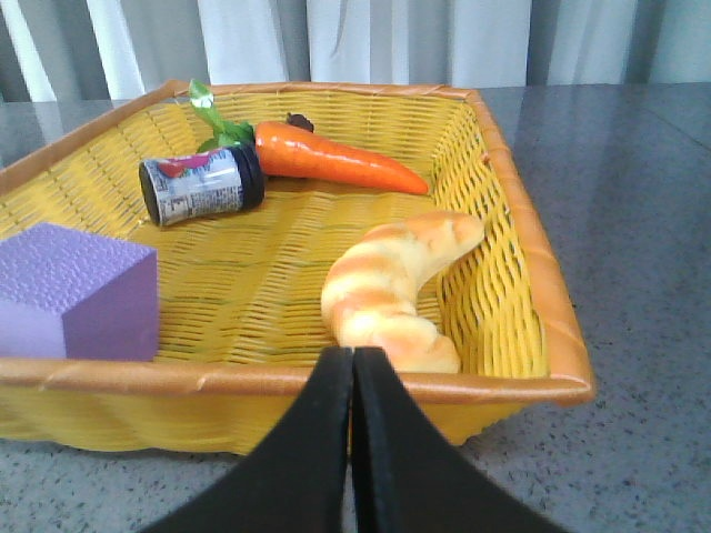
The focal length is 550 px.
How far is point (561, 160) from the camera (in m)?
0.504
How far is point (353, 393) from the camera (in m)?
0.092
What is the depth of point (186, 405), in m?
0.188
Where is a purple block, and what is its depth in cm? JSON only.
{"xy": [78, 289], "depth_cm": 22.6}
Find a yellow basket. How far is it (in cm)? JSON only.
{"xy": [242, 332], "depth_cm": 29.9}
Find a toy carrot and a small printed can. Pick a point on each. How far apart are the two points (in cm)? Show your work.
Toy carrot: pixel (290, 150), depth ~ 41.2 cm
Small printed can: pixel (220, 180), depth ~ 38.1 cm
Offset in the image plane ~ 5.3 cm
Depth offset = 41.2 - 38.1 = 3.1 cm
Straight-line distance = sqrt(offset in the image plane**2 + depth offset**2) = sqrt(5.3**2 + 3.1**2) = 6.1 cm
